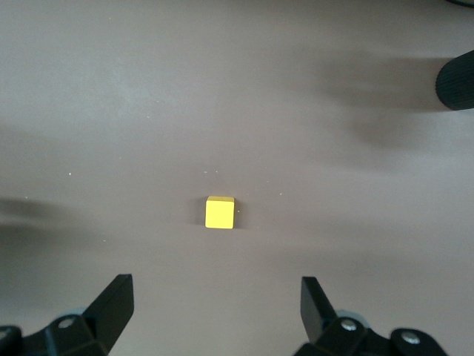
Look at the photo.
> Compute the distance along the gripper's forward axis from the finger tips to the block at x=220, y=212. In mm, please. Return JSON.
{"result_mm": 348}
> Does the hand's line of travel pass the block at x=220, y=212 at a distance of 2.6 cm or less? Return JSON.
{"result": false}
